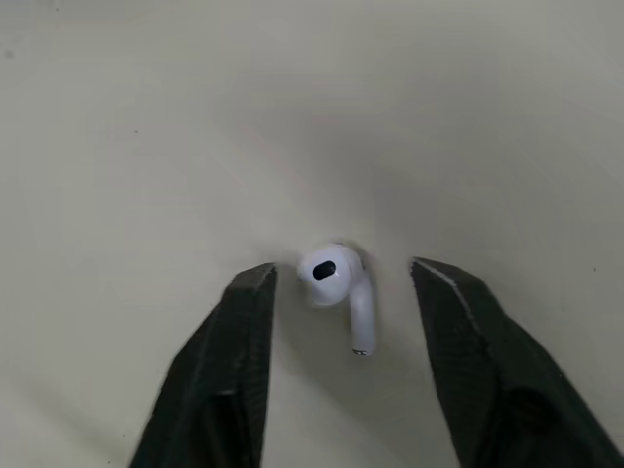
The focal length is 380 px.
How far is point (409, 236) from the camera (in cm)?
10.3
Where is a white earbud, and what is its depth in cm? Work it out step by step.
Position in the image: (334, 273)
Edges: (319, 249), (375, 345)
Size in pixels = sqrt((375 - 319)**2 + (345 - 249)**2) = 111 px
True size ~ 3.0 cm
Depth = focal length * true size / size in pixels = 380 * 3.0 / 111 = 10.3 cm
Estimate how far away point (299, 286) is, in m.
0.105
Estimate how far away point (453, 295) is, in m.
0.077
